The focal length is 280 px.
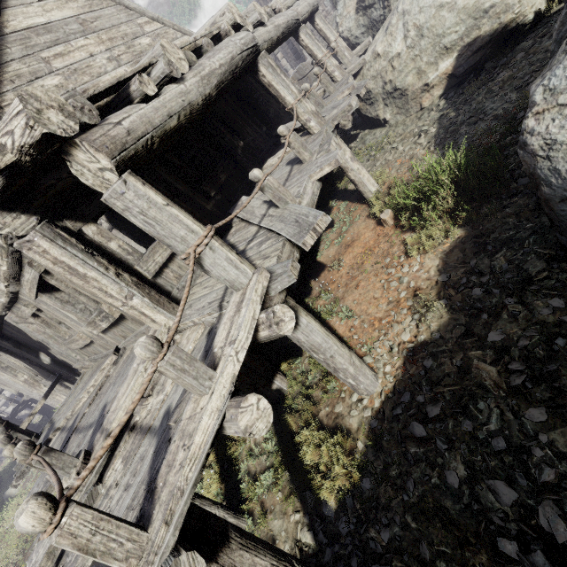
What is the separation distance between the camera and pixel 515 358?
10.4ft

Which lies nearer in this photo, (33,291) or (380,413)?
(380,413)

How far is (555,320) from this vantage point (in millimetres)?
3086

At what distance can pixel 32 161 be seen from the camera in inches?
111

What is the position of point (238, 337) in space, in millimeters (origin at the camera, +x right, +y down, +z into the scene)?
(-423, 515, 2680)

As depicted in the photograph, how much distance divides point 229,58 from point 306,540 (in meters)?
7.16

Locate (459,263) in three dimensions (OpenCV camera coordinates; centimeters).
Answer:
(270, -31, 436)

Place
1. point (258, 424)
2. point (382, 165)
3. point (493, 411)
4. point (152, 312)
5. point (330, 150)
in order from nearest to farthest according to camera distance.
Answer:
point (258, 424), point (493, 411), point (152, 312), point (330, 150), point (382, 165)

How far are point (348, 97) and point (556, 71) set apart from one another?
3.91 m

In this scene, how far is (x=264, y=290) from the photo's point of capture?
309 cm

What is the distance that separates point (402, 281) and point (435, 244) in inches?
31.8

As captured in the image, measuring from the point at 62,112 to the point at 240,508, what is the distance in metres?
5.88

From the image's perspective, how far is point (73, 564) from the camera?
8.65ft

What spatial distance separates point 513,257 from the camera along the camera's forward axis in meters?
3.80

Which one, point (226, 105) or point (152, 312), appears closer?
point (152, 312)

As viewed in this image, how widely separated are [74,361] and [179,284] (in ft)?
19.3

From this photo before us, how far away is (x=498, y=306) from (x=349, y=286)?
2.74 meters

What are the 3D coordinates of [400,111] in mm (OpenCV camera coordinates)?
(3429, -5071, 8344)

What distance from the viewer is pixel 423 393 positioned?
12.1ft

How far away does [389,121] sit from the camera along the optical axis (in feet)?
28.6

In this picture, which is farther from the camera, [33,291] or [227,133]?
[227,133]

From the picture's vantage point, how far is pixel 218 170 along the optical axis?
6.57 metres

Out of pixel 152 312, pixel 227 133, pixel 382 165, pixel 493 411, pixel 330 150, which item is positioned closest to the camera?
pixel 493 411
